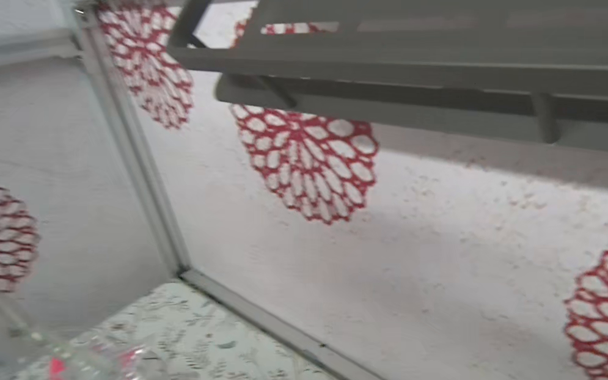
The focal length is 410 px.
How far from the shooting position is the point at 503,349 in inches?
13.32

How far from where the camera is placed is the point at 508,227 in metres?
0.293

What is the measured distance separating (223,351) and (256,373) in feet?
0.227

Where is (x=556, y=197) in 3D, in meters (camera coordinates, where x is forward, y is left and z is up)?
(0.258, -0.175, -0.004)

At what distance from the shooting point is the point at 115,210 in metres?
0.742

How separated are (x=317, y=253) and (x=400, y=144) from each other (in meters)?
0.194

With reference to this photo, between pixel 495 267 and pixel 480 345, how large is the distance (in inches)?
3.51

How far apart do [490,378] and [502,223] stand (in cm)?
16.3

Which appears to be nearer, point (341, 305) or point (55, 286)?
point (341, 305)

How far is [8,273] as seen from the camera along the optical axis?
66.3 centimetres

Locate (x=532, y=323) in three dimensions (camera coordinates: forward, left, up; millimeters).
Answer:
(306, -191, -104)

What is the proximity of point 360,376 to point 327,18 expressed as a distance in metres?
0.385

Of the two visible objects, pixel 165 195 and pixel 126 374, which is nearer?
pixel 126 374

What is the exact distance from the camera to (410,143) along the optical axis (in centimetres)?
33.4

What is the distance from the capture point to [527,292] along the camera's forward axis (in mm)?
300

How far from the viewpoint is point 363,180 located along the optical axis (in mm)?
390

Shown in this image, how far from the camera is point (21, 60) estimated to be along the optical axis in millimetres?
613

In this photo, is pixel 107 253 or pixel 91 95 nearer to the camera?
pixel 91 95

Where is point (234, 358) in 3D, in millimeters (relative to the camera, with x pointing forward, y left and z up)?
(552, 88, -210)

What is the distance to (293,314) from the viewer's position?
594mm

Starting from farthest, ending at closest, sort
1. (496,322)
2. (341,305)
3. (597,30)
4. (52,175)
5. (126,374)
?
(52,175) > (126,374) > (341,305) > (496,322) > (597,30)

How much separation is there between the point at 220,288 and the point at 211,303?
0.054m

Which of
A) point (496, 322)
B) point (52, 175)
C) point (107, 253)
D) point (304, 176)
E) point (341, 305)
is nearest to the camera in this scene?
point (496, 322)
